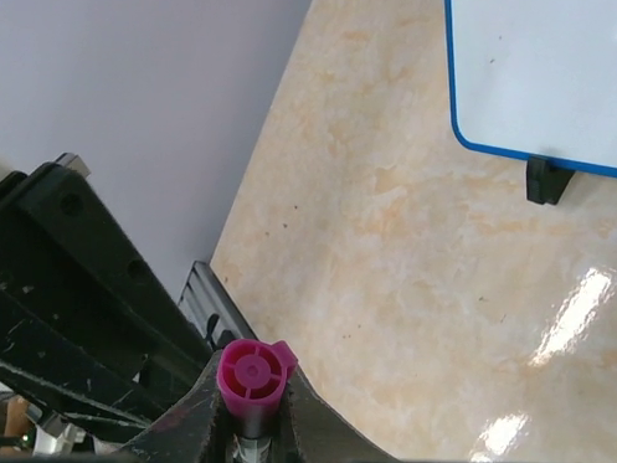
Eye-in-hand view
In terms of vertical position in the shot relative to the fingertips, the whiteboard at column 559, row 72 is further up.
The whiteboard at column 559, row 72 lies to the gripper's right.
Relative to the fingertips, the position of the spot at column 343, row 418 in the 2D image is lower.
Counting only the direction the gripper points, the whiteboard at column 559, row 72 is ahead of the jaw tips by 192 millimeters.
